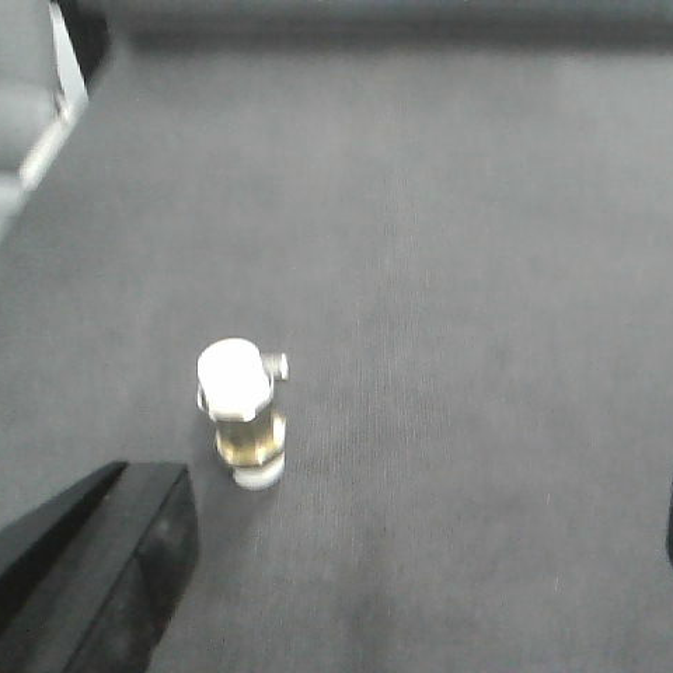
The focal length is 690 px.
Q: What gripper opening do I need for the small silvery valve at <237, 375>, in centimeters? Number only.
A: 4.1
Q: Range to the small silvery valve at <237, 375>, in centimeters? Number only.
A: 35.8
